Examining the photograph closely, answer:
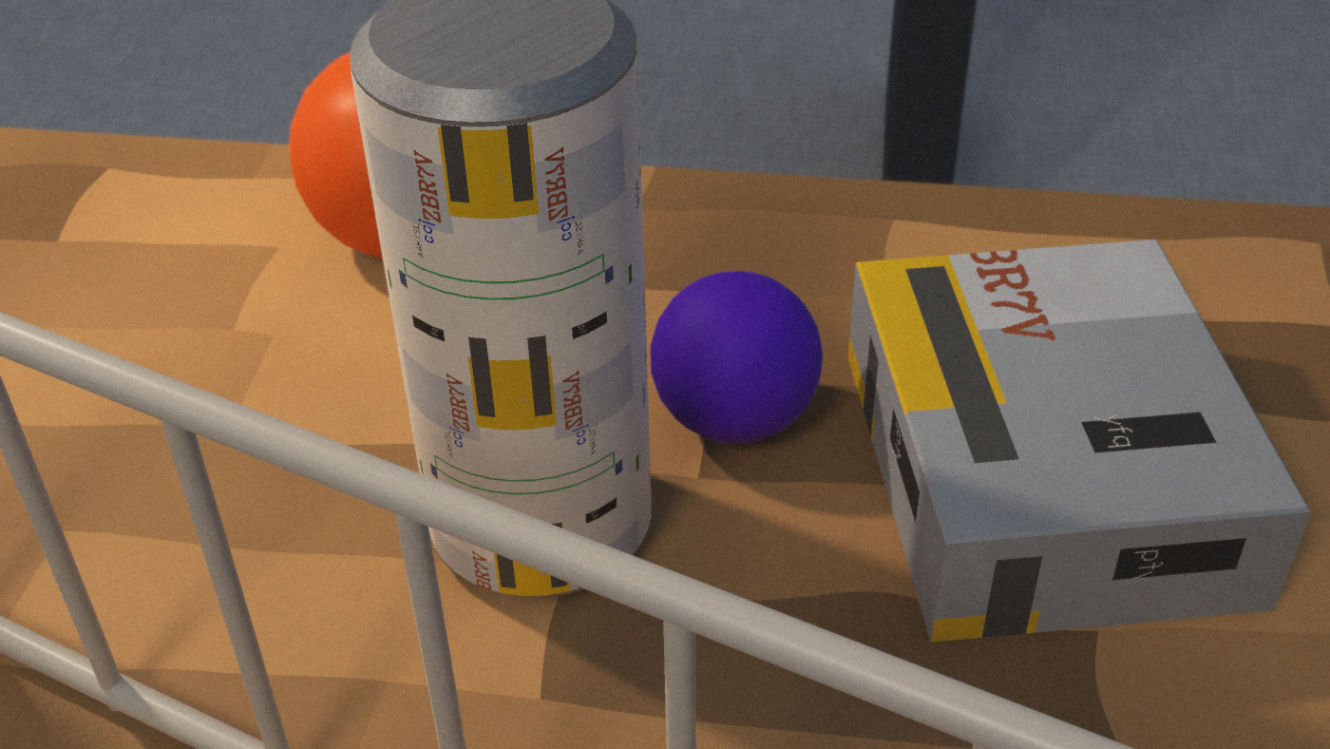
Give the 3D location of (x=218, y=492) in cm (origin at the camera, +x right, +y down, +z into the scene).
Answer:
(-11.0, 2.9, 38.4)

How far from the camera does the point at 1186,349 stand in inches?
14.46

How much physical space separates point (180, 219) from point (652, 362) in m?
0.175

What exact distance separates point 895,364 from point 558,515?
0.089 meters

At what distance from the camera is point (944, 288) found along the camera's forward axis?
0.386 metres

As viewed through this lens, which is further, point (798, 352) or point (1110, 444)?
point (798, 352)

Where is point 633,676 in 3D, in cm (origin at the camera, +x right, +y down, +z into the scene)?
(-0.7, 6.6, 34.0)

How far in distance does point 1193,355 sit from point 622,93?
0.534ft

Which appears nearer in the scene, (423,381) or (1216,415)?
(423,381)

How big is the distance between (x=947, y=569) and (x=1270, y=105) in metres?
1.902

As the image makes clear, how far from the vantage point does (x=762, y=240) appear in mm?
458

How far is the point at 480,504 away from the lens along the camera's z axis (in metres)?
0.227

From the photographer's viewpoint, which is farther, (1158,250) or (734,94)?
(734,94)

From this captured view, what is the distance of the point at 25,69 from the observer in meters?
2.156

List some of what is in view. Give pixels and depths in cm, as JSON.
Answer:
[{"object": "ball", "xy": [736, 356], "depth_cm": 36.5}, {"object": "can", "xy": [515, 259], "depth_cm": 28.8}]

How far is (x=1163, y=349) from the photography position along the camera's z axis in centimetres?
36.7

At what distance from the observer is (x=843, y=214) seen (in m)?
0.467

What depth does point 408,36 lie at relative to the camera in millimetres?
283
